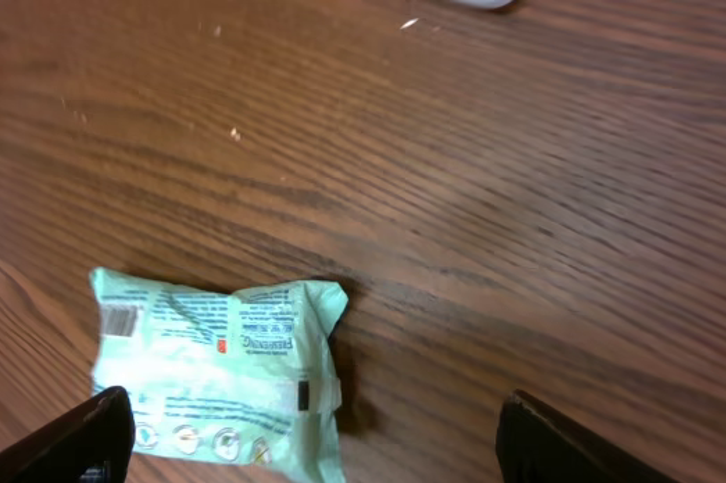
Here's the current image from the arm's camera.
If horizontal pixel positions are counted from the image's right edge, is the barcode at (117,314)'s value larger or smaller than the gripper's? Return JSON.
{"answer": "larger"}
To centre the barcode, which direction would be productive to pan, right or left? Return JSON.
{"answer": "left"}
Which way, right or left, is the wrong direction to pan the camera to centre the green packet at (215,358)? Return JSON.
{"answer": "right"}
